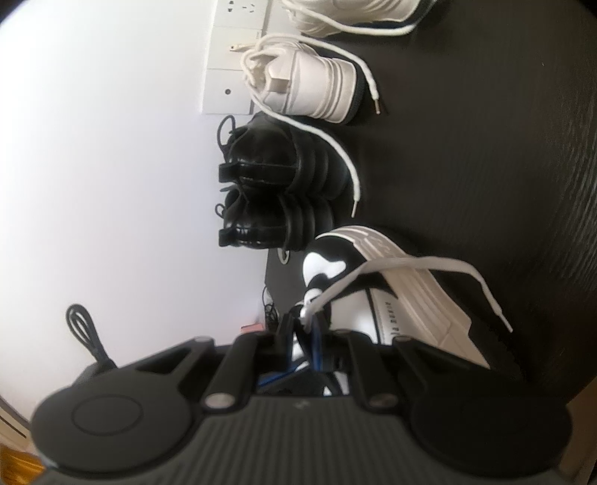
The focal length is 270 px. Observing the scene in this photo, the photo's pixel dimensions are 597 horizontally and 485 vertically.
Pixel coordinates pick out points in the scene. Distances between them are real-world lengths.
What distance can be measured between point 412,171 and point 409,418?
8.70 inches

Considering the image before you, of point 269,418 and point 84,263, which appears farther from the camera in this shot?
point 84,263

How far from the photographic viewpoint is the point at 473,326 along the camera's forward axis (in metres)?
0.170

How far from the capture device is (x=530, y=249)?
0.135 m

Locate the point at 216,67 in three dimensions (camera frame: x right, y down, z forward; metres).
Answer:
(-0.145, -0.321, 0.381)

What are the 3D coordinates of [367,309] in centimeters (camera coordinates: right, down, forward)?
(4.2, 3.6, 17.0)

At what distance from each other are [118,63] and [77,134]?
147 mm

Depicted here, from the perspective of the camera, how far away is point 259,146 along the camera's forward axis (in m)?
0.289

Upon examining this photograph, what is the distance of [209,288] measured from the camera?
0.647m

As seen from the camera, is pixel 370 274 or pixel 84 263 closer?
pixel 370 274

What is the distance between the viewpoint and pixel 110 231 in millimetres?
479

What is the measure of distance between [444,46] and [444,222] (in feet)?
0.497

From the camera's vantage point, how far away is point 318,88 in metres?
0.247

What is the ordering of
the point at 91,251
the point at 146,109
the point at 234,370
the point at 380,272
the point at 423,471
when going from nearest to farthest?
the point at 423,471
the point at 234,370
the point at 380,272
the point at 146,109
the point at 91,251

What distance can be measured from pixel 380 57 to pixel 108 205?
529mm

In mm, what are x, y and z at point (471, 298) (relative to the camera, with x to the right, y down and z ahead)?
(132, 35, 182)

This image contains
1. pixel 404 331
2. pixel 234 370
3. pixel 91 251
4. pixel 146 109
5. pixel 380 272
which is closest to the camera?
pixel 234 370

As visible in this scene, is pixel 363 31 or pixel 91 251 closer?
pixel 363 31

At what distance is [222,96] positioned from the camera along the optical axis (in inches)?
16.39

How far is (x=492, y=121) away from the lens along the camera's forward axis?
0.143m

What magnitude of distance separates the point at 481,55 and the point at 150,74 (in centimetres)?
47.3

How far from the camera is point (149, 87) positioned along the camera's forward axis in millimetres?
360

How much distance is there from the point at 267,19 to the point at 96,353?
21.13 inches
